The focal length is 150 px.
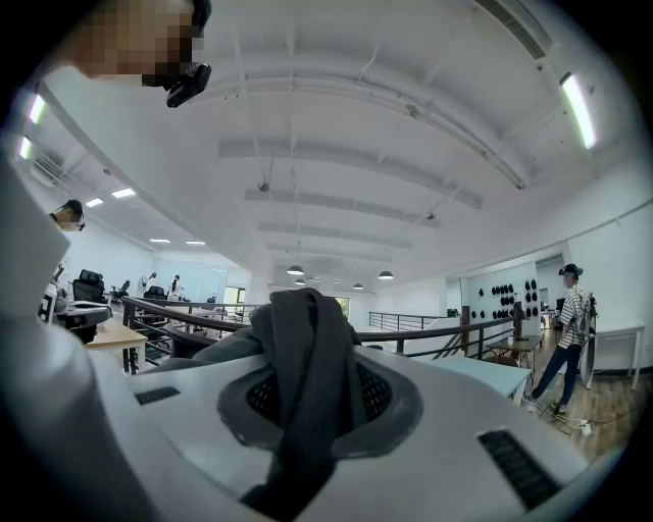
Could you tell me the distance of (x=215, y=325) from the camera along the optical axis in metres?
1.191

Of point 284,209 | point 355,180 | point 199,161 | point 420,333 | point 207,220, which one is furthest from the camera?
point 284,209

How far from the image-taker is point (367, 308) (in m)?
7.562

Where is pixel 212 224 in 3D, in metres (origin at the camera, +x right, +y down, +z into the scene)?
(-2.269, -0.809, 2.622)

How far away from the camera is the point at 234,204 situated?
10.818ft

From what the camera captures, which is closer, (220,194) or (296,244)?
(220,194)

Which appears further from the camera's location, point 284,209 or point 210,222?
point 284,209

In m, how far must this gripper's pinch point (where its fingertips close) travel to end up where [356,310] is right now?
7.916

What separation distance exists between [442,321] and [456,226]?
2536 millimetres

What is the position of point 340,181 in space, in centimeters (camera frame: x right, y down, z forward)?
(28.5, -175.9, 301.7)

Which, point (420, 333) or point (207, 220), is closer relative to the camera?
point (420, 333)

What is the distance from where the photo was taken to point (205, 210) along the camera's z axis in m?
2.293

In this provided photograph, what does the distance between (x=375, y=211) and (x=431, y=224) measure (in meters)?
1.750

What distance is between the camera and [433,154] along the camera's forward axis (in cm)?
194.3

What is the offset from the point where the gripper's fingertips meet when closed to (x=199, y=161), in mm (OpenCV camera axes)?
(-1971, -1670, 1619)

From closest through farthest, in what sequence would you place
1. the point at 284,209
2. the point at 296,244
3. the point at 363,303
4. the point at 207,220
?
1. the point at 207,220
2. the point at 284,209
3. the point at 296,244
4. the point at 363,303

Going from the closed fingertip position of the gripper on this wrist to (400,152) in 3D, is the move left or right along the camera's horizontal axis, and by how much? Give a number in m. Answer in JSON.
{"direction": "right", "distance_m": 1.221}

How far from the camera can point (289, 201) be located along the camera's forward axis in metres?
3.473

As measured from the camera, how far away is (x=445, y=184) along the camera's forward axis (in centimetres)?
250.4

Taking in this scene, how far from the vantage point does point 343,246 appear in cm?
576.8

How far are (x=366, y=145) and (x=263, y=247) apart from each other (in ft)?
17.847

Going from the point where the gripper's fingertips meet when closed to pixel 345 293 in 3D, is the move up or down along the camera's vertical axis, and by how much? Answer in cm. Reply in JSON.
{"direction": "down", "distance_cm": 134.9}

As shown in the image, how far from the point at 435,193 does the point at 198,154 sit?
4558mm

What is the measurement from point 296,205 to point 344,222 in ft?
5.153

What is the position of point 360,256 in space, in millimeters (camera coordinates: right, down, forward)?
(1351, -354, 6055)

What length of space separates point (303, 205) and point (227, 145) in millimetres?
2183

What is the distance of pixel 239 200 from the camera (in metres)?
3.380
